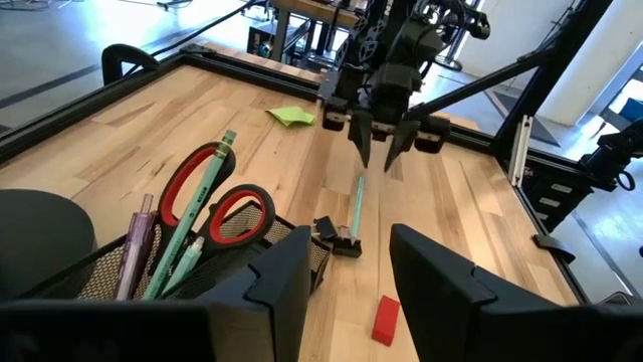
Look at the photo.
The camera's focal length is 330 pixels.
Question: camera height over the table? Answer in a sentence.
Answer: It's 28.5 cm up.

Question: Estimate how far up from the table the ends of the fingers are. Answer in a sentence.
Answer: The tips are 20.8 cm up.

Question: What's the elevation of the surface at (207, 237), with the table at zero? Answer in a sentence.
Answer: It's 11.3 cm up.

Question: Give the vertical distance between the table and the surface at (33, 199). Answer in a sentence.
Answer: It's 2.7 cm up.

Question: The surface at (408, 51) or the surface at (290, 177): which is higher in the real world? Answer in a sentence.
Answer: It's the surface at (408, 51).

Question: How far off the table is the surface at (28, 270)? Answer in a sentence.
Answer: Its height is 2.6 cm.

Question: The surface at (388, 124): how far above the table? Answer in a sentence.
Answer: Its height is 9.5 cm.

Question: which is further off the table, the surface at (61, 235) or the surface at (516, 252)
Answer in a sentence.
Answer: It's the surface at (61, 235).

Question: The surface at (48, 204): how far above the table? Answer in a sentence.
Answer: Its height is 2.7 cm.

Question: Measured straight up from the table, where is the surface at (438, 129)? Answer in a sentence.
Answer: Its height is 11.3 cm.

